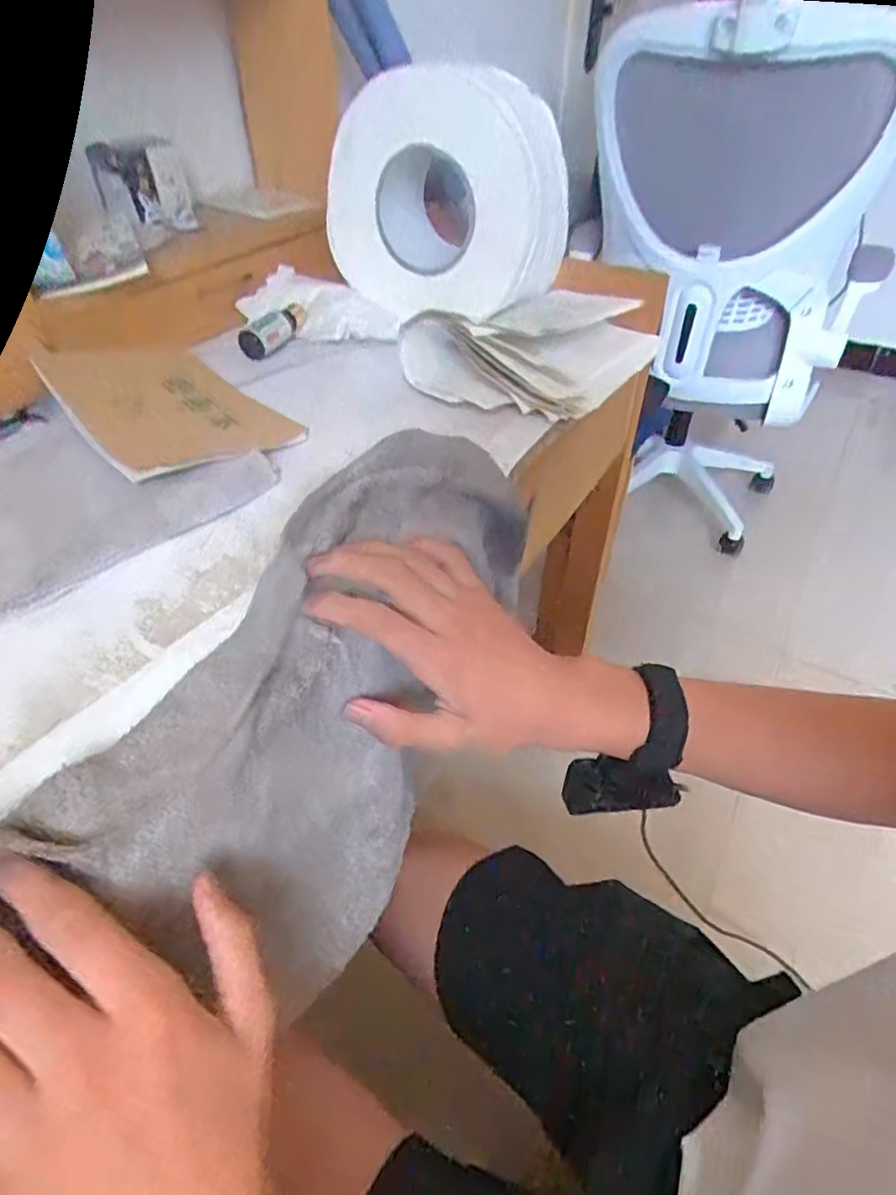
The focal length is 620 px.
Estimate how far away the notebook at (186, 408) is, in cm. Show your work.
Opposite edges: (30, 357), (306, 434)
Real size ≈ 21.7 cm
Apparent size = √((306 - 30)² + (434 - 357)²) = 287 px
Depth = focal length · real size / apparent size = 620 · 21.7 / 287 = 46.9 cm
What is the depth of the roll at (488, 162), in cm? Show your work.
Opposite edges: (446, 62), (446, 314)
Real size ≈ 23.9 cm
Apparent size = 314 - 62 = 252 px
Depth = focal length · real size / apparent size = 620 · 23.9 / 252 = 58.8 cm
